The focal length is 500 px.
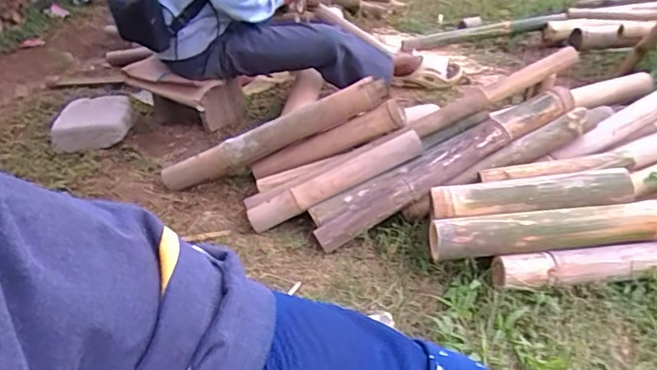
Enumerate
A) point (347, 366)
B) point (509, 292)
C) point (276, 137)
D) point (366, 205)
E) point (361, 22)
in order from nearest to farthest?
1. point (347, 366)
2. point (509, 292)
3. point (366, 205)
4. point (276, 137)
5. point (361, 22)

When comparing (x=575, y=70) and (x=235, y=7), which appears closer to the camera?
(x=235, y=7)

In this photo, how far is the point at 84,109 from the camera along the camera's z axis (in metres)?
1.604

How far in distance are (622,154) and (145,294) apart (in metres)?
1.018

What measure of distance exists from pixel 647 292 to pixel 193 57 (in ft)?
4.028

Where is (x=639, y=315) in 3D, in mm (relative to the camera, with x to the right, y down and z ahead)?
(529, 221, 858)

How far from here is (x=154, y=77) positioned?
1.509 metres

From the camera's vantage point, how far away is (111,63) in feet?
7.061

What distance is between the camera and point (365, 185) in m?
1.079

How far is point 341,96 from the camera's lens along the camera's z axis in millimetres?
1196

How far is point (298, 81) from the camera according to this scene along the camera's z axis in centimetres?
159.5

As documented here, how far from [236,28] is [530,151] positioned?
0.884 metres

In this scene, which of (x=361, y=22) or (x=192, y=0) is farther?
(x=361, y=22)

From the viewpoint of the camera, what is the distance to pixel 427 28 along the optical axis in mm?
2025

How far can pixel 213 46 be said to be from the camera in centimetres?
145.7

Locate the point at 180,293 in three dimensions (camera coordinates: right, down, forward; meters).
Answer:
(-0.065, 0.048, 0.224)

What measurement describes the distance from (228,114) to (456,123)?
76.8cm

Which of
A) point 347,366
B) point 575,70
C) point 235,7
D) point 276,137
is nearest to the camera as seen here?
point 347,366

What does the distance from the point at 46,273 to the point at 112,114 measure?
1502 mm

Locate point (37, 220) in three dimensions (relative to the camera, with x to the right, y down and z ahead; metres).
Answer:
(-0.115, 0.014, 0.199)

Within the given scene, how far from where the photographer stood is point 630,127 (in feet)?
3.549

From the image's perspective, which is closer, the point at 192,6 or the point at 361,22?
the point at 192,6

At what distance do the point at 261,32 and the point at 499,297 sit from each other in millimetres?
972
